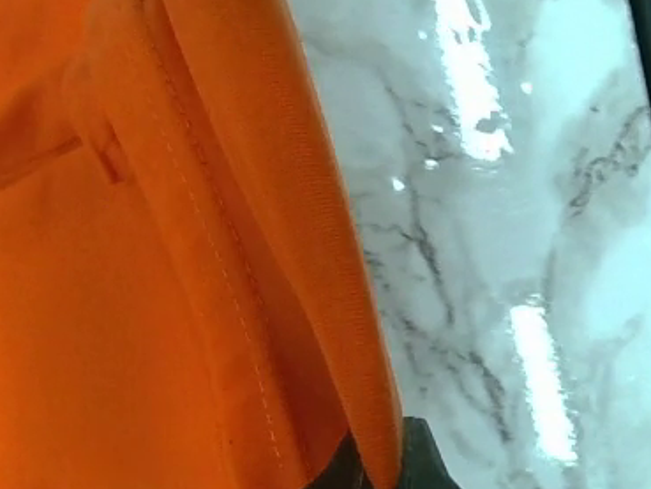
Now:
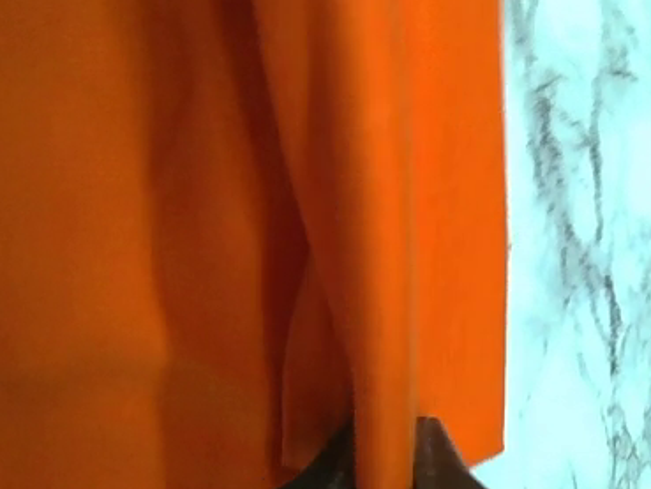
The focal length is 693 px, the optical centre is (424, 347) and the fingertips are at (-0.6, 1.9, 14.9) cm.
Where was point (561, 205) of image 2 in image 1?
[395, 306]
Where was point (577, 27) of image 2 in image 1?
[370, 142]
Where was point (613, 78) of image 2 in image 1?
[429, 168]
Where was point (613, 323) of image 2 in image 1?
[492, 395]
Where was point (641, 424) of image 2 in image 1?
[562, 483]
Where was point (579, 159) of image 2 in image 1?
[406, 258]
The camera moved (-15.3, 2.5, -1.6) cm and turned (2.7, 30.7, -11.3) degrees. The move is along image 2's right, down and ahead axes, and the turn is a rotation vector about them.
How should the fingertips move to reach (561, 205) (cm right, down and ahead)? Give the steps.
Match in image 1: (395, 306)
Lens distortion: small
Corrected for the turn = (395, 306) rotated by (-2.7, -30.7, 11.3) degrees = (-16, 287)
Shift in x = -16 - 561 = -577 px
Pixels from centre = -16 - 424 = -440 px
Depth = (focal length * move right - pixels from centre * move ahead) / shift = (693 * (-15.3) - (-440) * (-1.6)) / (-577) = (-10602.9 - 704) / (-577) = -11306.9 / (-577) = 19.6 cm
Right of the camera = (x - centre x) * depth / focal length = (561 - 424) * 19.6 / 693 = 3.9 cm
Down from the camera = (y - centre y) * depth / focal length = (205 - 347) * 19.6 / 693 = -4.0 cm
From the fingertips = (right, down, depth) - fingertips = (3.9, -4.0, 19.6) - (-0.6, 1.9, 14.9) = (4.5, -5.9, 4.7) cm
Is that point where the fingertips would close? no
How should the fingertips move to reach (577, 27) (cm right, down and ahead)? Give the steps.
Match in image 1: (370, 142)
Lens distortion: small
Corrected for the turn = (370, 142) rotated by (-2.7, -30.7, 11.3) degrees = (-5, 92)
Shift in x = -5 - 577 = -582 px
Pixels from centre = -5 - 424 = -429 px
Depth = (focal length * move right - pixels from centre * move ahead) / shift = (693 * (-15.3) - (-429) * (-1.6)) / (-582) = (-10602.9 - 686.4) / (-582) = -11289.3 / (-582) = 19.4 cm
Right of the camera = (x - centre x) * depth / focal length = (577 - 424) * 19.4 / 693 = 4.3 cm
Down from the camera = (y - centre y) * depth / focal length = (27 - 347) * 19.4 / 693 = -9.0 cm
From the fingertips = (right, down, depth) - fingertips = (4.3, -9.0, 19.4) - (-0.6, 1.9, 14.9) = (4.9, -10.9, 4.5) cm
Is that point where the fingertips would close? no
